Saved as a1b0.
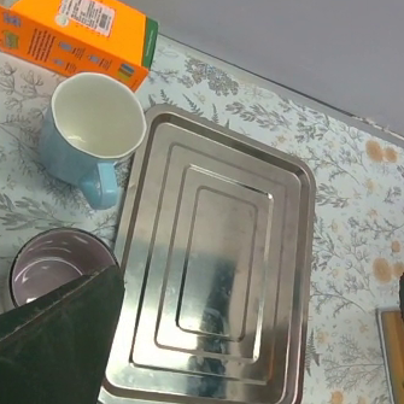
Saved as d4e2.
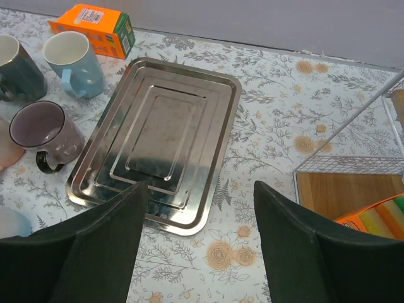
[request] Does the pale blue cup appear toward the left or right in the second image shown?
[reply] Left
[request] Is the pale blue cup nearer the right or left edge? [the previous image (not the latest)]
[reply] Left
